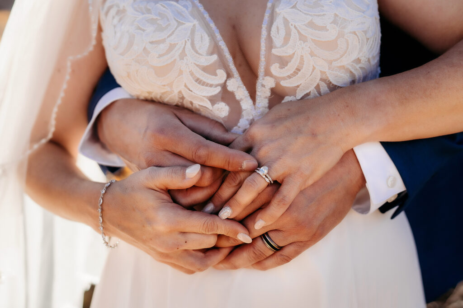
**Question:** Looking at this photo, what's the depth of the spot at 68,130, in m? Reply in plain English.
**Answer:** Looking through the camera, the spot at 68,130 is about 0.577 meters away.

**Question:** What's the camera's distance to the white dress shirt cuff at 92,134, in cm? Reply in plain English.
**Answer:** The white dress shirt cuff at 92,134 appears at a camera distance of 56.4 centimeters.

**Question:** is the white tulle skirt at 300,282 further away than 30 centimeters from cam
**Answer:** yes

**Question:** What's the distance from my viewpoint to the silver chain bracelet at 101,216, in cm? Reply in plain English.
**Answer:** Measured from the camera, the silver chain bracelet at 101,216 is 49.0 centimeters away.

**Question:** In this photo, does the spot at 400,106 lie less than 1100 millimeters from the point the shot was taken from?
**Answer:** yes

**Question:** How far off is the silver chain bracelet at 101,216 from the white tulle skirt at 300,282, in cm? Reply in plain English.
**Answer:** A string stretched from the white tulle skirt at 300,282 to the silver chain bracelet at 101,216 would measure 20.3 centimeters.

